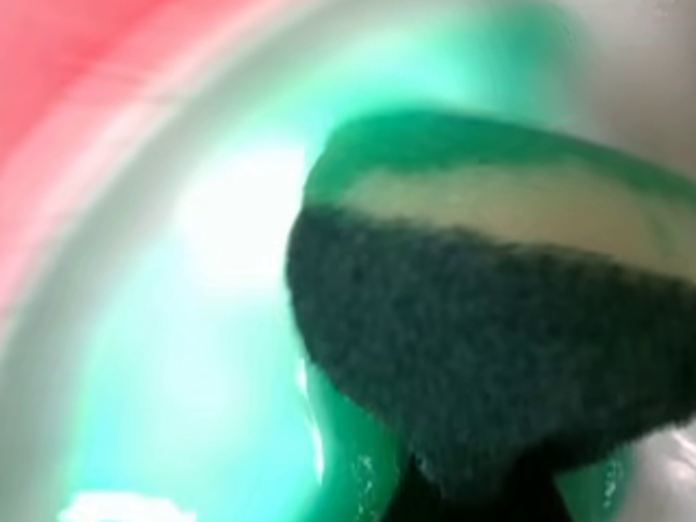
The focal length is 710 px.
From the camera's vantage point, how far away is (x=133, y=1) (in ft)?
0.29

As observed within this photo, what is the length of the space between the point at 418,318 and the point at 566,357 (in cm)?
2.0

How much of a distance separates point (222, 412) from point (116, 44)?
0.05 m

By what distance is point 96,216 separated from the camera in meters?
0.10

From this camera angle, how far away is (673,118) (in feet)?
0.29

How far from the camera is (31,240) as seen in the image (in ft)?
0.32

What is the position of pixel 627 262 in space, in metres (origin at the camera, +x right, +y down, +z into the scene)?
(0.037, 0.000, 0.089)

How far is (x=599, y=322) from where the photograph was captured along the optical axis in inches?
3.48

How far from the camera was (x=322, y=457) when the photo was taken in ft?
0.34

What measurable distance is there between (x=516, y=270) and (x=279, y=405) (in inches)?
1.54

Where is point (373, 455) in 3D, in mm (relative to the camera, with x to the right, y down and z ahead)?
(4, 28, 103)

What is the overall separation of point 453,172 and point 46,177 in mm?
51

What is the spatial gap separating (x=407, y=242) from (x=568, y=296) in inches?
0.85

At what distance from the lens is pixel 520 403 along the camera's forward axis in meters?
0.09

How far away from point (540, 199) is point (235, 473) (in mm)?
58

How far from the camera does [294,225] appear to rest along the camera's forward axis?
94 mm

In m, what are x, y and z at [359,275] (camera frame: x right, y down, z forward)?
(0.002, 0.002, 0.089)

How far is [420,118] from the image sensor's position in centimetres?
8.9
